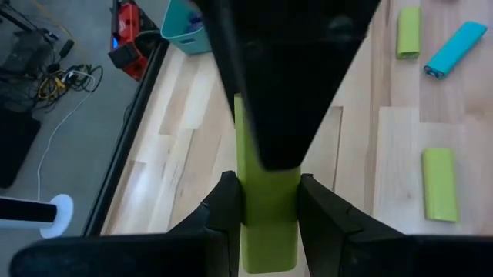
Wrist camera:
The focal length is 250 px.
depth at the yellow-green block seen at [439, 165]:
26.0 centimetres.
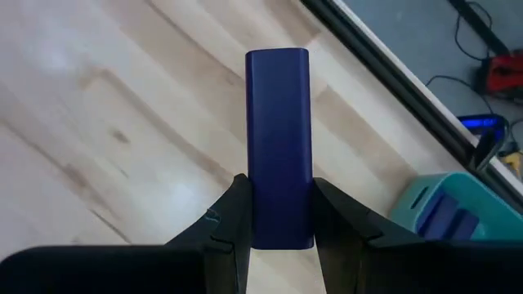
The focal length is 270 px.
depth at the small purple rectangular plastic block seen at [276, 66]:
10.3 centimetres.
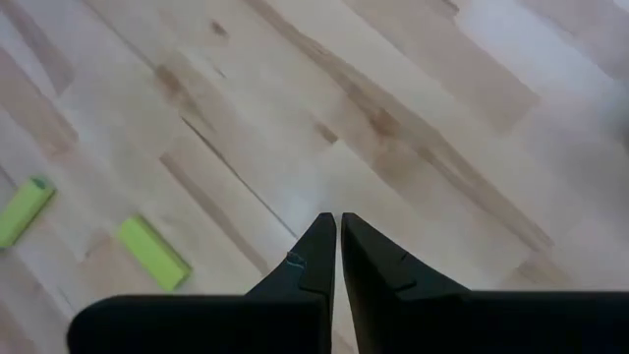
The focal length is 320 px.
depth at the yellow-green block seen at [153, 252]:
28.5 centimetres.
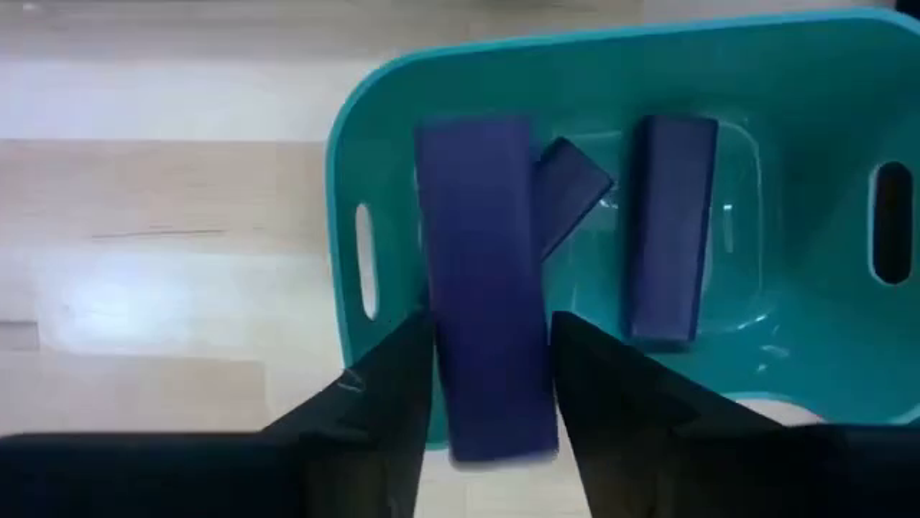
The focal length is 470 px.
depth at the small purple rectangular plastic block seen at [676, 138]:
15.9 centimetres.
